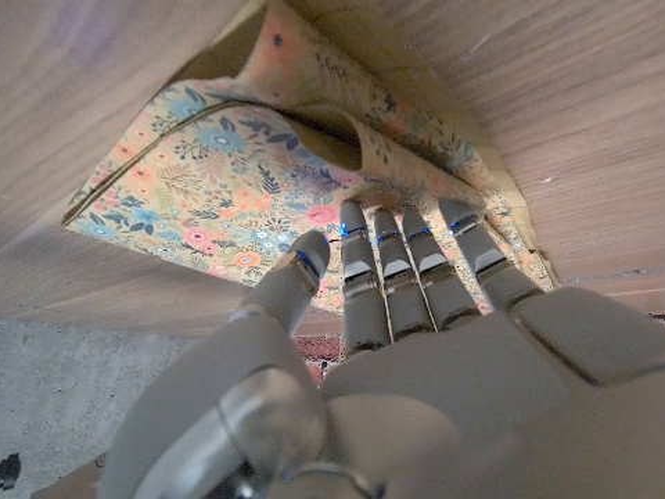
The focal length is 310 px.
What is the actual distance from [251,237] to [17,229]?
0.157 metres

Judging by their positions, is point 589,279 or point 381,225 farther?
point 589,279

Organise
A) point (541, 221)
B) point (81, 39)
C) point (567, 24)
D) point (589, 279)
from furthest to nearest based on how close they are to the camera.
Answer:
point (589, 279) → point (541, 221) → point (81, 39) → point (567, 24)

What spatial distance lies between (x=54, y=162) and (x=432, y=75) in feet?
0.531

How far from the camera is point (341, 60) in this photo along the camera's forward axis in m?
0.087

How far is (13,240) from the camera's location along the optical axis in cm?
23.0

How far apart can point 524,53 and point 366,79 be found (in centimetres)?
4.5

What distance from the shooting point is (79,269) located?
10.92 inches

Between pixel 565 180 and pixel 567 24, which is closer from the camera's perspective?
pixel 567 24

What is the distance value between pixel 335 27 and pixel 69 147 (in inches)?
4.78

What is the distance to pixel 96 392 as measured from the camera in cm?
83.5

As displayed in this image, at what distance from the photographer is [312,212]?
0.492 ft

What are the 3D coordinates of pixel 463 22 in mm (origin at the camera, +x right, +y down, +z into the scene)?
(35, -55, 79)

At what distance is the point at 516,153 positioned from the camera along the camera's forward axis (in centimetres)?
11.7

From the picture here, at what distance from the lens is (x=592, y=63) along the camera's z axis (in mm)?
84

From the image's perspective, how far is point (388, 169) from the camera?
0.100 meters

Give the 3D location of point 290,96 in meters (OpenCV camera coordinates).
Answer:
(-0.012, -0.040, 0.091)

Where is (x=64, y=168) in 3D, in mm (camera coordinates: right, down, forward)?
(-118, -33, 152)

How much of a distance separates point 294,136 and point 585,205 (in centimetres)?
14.4

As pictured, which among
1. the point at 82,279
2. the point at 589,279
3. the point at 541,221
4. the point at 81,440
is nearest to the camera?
the point at 541,221

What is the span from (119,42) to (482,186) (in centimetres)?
13.2

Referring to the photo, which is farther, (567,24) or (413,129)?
(413,129)

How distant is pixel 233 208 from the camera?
0.502 ft
